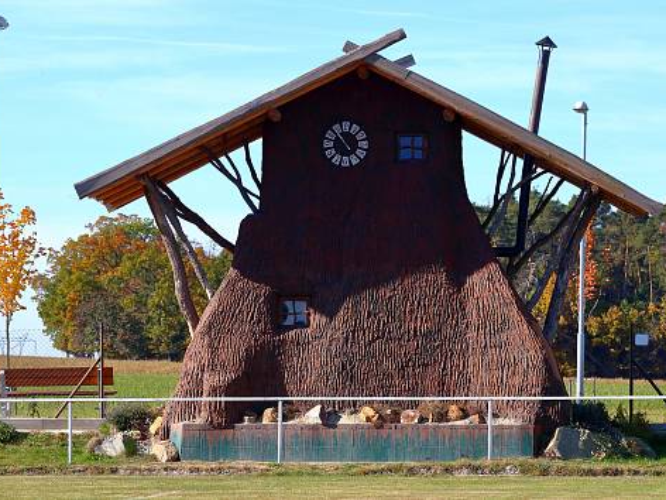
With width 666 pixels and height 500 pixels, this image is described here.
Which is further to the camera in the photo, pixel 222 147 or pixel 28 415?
pixel 28 415

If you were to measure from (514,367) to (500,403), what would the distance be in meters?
0.69

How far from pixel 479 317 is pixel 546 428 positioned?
96.1 inches

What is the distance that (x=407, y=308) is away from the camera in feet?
111

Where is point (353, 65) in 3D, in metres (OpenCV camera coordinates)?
(0.37, -3.34, 33.47)

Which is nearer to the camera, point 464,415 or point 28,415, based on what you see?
point 464,415

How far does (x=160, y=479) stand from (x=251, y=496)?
465 centimetres

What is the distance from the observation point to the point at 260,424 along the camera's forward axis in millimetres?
32802

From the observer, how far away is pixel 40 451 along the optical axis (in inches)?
1327

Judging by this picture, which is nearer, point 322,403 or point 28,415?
point 322,403

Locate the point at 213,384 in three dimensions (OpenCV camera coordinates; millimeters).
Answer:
(-2152, 2432, 33345)

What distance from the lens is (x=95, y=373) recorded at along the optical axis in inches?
1761

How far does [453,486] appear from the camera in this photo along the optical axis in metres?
26.8

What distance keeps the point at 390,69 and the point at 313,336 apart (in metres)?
5.08

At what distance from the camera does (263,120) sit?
114ft

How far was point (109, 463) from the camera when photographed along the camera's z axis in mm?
31352

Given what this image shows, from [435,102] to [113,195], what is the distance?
640 centimetres

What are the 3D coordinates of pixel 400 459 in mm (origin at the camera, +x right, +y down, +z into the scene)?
(1176, 3676, 32362)

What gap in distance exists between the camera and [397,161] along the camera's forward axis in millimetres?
34549

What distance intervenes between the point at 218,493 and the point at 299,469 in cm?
486

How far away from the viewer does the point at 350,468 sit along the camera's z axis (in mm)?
30483
